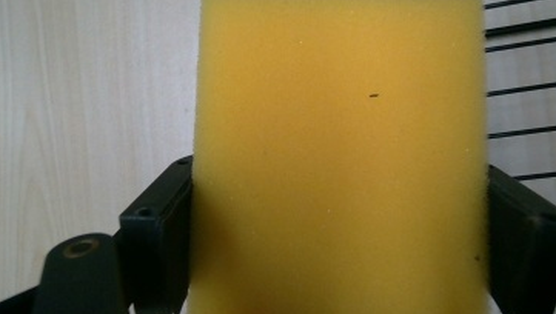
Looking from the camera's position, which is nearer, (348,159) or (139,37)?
(348,159)

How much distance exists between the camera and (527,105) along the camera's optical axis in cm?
15.8

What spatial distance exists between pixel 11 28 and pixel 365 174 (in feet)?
0.82

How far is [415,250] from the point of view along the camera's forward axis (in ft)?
0.24

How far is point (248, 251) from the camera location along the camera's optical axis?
75 millimetres

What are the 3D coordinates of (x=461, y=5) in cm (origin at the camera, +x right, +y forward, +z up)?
(4.0, 7.0, 3.3)

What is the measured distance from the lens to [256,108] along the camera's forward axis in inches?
2.93

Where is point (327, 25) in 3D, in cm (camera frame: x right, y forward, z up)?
(1.1, 7.3, 2.9)

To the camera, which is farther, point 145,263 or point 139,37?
point 139,37

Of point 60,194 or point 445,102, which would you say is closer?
point 445,102

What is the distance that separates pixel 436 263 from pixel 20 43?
25.9 centimetres

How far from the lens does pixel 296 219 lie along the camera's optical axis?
7.3 cm

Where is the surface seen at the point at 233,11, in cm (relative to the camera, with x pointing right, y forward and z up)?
(-1.0, 7.5, 3.3)

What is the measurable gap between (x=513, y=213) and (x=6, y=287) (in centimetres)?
26.2

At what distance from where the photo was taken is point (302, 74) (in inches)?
2.89

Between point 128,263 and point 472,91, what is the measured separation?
8.0cm

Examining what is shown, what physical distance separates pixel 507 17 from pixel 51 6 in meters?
0.26

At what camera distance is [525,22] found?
0.16 meters

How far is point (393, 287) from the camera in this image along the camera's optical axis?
7.2cm

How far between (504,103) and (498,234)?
0.392 ft

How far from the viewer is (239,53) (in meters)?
0.07
